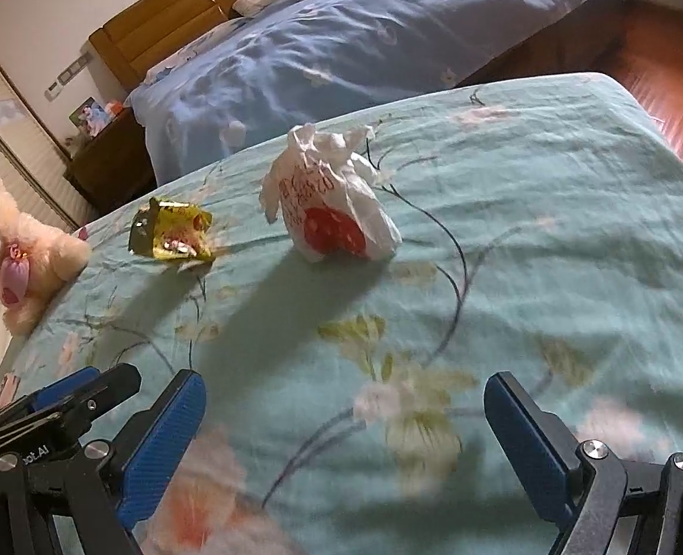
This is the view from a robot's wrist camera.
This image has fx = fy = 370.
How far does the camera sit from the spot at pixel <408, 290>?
~16.9 cm
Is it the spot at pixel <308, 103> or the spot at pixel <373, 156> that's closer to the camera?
the spot at pixel <373, 156>
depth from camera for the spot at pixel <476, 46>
~57.1 cm
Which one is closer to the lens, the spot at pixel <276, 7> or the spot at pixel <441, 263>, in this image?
the spot at pixel <441, 263>
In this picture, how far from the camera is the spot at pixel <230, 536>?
~12.5 cm
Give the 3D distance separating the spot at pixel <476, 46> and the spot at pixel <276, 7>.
~168.5 cm
